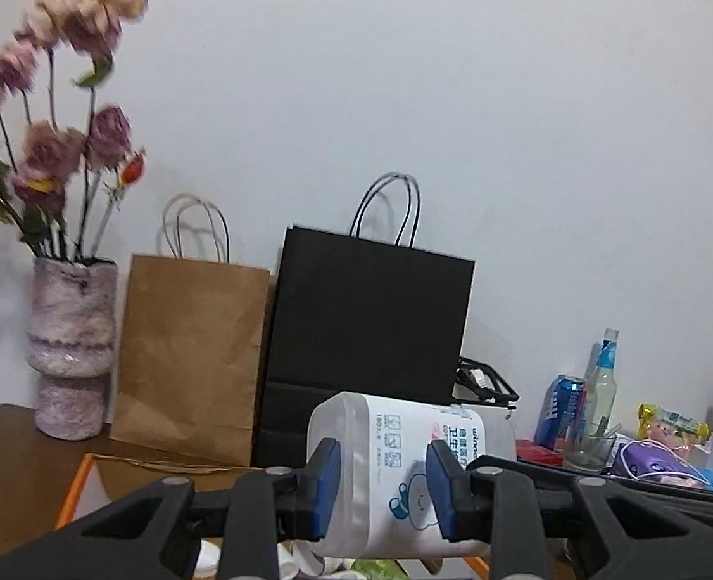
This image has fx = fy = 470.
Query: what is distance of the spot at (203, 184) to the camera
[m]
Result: The camera is separated from the spot at (203, 184) by 0.649 meters.
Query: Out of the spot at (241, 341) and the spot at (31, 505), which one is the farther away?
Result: Of the spot at (241, 341) and the spot at (31, 505), the one with the larger depth is the spot at (241, 341).
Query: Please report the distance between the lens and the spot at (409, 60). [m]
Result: The camera is separated from the spot at (409, 60) by 0.692 meters.
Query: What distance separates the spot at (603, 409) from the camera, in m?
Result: Measured from the camera, the spot at (603, 409) is 0.748 meters away.
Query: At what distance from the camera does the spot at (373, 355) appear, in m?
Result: In this image, the depth of the spot at (373, 355) is roughly 0.601 meters.
